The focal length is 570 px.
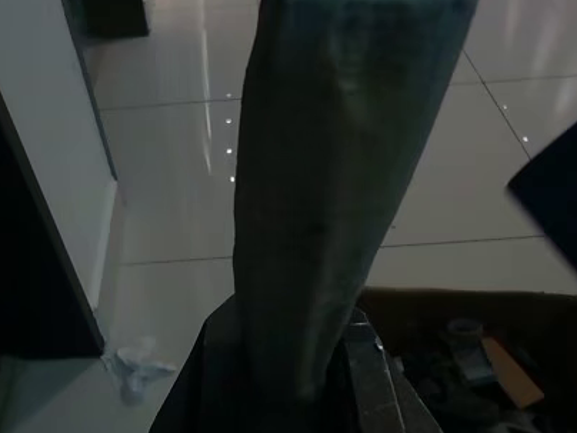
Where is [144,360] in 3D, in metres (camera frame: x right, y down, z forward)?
(-0.223, 0.225, 0.865)

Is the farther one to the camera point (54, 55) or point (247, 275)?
point (54, 55)

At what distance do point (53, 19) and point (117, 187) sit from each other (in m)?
0.341

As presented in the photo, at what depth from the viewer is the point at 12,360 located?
864 millimetres

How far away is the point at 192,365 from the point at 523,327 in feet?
2.647

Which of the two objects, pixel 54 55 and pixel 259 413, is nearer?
pixel 259 413

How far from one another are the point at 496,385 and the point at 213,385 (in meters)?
0.739

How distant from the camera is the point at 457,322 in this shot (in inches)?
31.13

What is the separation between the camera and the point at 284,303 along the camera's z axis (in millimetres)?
64

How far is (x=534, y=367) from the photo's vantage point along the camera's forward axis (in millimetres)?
790

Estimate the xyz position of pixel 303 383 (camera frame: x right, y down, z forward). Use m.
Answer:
(0.002, 0.021, 0.072)

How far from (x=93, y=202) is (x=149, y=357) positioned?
262mm

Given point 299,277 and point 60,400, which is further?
point 60,400

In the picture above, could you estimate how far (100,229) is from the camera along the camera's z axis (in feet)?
3.028

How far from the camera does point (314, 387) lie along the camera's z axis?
0.242 feet

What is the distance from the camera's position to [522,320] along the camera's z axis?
790mm

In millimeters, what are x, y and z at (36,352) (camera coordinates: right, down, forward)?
(-392, 211, 854)

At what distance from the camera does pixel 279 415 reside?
75mm

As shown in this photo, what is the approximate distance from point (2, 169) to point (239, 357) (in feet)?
2.047

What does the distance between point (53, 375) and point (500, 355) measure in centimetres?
64.8

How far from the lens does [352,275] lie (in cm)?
6.4
